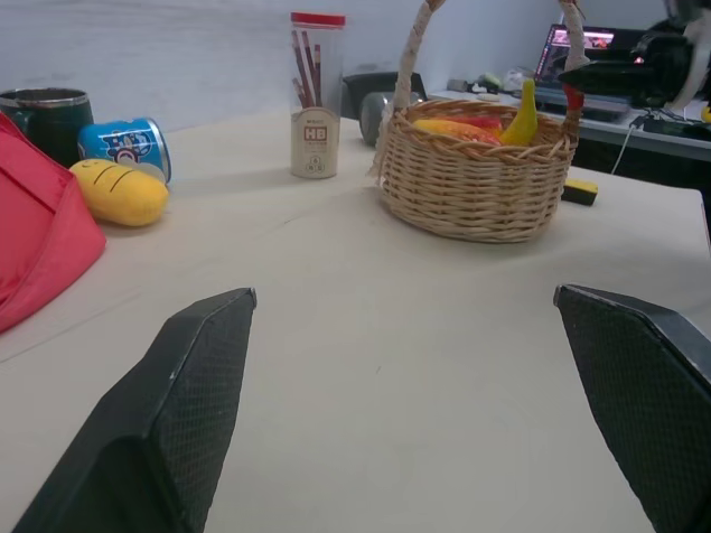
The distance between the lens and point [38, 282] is 30.6 centimeters.
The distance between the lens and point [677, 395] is 6.4 centimeters.
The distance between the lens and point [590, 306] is 8.8 centimeters.
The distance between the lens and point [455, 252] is 43.0 centimeters.
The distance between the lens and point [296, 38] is 50.9 centimeters.
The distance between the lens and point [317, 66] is 52.1 centimeters.
